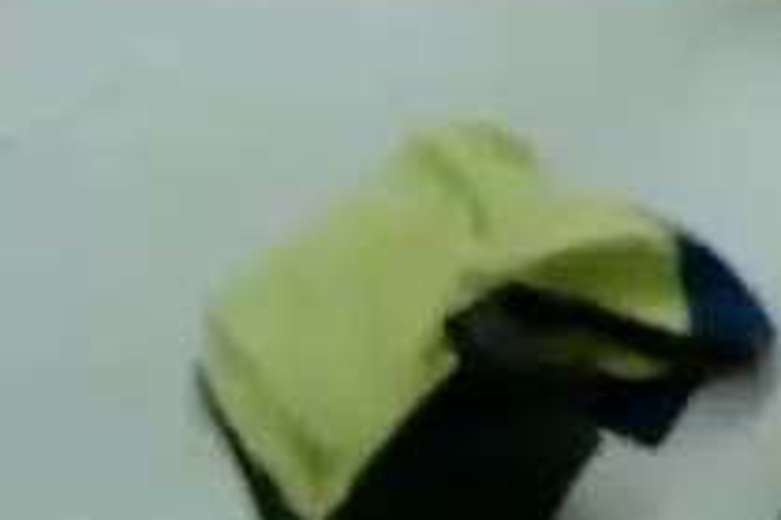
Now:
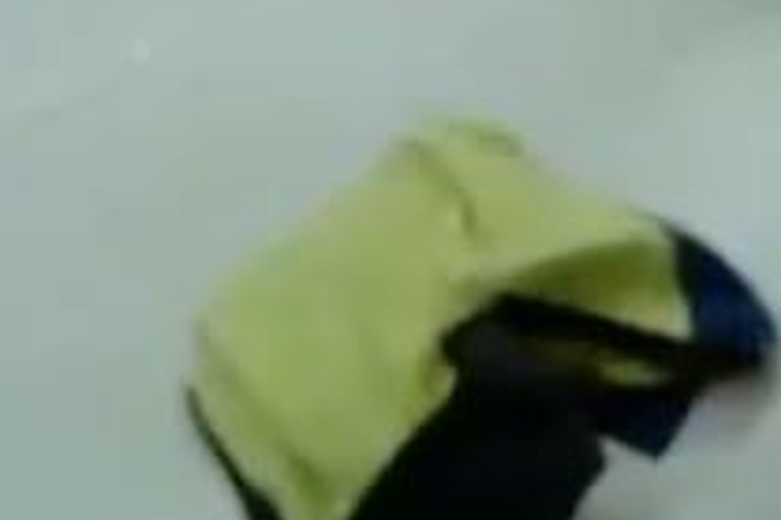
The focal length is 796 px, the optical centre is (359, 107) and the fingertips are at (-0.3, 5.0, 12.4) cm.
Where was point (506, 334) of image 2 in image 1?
[507, 323]
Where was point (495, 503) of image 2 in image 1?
[489, 483]
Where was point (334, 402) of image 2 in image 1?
[337, 383]
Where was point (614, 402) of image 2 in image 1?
[611, 392]
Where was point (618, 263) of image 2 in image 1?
[621, 260]
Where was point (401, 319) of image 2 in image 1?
[406, 307]
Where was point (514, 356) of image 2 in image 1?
[514, 344]
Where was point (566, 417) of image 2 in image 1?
[563, 404]
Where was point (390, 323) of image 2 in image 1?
[395, 310]
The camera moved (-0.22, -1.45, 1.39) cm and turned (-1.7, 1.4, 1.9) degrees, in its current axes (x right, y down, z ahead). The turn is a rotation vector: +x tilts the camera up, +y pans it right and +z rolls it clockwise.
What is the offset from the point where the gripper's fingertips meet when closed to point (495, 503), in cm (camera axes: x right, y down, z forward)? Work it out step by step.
Match in image 1: (489, 483)
Lens distortion: too large to triangulate
Depth by eye ≈ 25.3 cm
Right of the camera ≈ 4.8 cm
Down from the camera ≈ 14.0 cm
From the fingertips = (right, down, depth) - fingertips = (4.8, 14.0, 25.3) - (-0.3, 5.0, 12.4) = (5.1, 9.0, 12.9) cm
Between the fingers? no
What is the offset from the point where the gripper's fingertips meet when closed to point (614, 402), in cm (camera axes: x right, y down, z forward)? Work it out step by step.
Match in image 1: (611, 392)
Lens distortion: large, but it has little effect on this depth
Without the rotation = (611, 392) rotated by (1.7, -1.4, -1.9) degrees = (596, 356)
Parallax in y = 356 - 402 = -46 px
Pixels from centre = 356 - 107 = 249 px
Depth = (focal length * move down - pixels from centre * move ahead) / parallax = (796 * (-1.45) - 249 * 1.39) / (-46) = (-1154.2 - 346.11) / (-46) = -1500.31 / (-46) = 32.6 cm
Right of the camera ≈ 11.4 cm
Down from the camera ≈ 13.2 cm
From the fingertips = (right, down, depth) - fingertips = (11.4, 13.2, 32.6) - (-0.3, 5.0, 12.4) = (11.7, 8.2, 20.2) cm
Between the fingers? no
